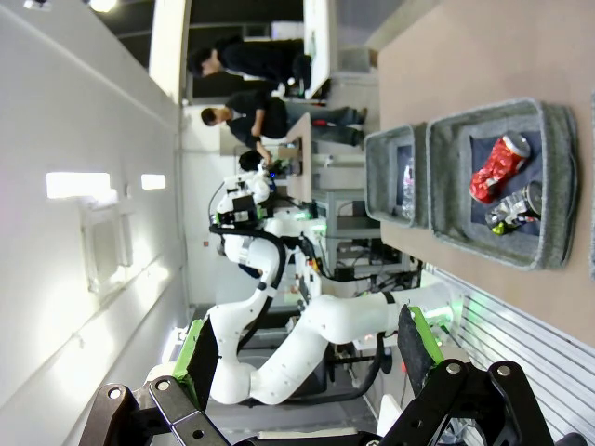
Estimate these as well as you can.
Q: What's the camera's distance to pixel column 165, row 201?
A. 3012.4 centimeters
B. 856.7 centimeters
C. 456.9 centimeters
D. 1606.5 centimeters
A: C
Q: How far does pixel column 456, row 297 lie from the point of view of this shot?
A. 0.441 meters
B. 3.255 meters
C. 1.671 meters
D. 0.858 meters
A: D
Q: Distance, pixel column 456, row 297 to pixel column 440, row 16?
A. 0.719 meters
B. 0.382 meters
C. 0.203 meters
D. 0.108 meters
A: A
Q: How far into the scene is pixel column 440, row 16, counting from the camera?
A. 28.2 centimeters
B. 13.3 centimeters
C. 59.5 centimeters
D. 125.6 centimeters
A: C
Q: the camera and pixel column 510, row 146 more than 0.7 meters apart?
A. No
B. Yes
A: A
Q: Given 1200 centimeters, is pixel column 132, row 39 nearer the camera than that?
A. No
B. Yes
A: B
